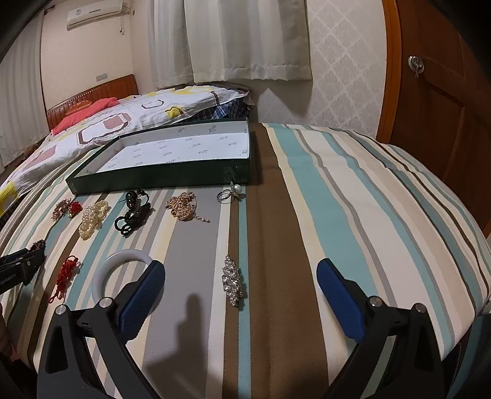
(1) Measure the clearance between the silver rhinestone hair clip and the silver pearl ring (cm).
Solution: 8.2
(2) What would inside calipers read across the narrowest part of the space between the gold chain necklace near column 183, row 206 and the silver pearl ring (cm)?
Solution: 2.4
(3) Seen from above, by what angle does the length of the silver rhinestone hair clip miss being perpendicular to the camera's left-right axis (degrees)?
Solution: 6
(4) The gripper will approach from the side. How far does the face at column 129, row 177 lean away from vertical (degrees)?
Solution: 3
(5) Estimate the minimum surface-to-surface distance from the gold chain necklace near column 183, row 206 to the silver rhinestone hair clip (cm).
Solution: 5.7
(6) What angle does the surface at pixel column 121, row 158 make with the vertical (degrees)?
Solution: 89
